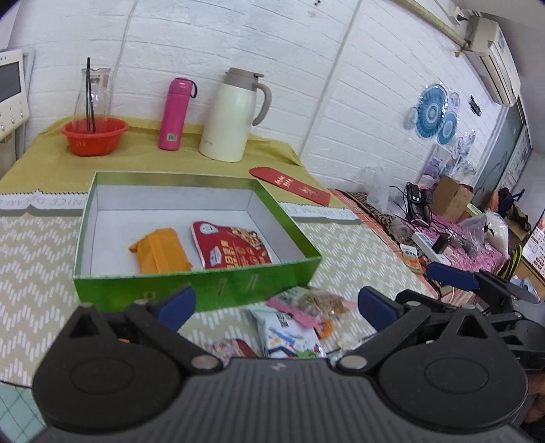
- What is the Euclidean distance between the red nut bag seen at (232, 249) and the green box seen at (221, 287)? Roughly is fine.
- 9 centimeters
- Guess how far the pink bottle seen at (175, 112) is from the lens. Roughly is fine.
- 57 centimeters
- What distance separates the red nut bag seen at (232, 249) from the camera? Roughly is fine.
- 33 centimeters
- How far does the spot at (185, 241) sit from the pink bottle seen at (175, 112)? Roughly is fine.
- 41 centimeters
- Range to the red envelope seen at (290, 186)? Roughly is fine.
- 65 centimeters
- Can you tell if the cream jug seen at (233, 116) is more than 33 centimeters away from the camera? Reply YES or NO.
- YES
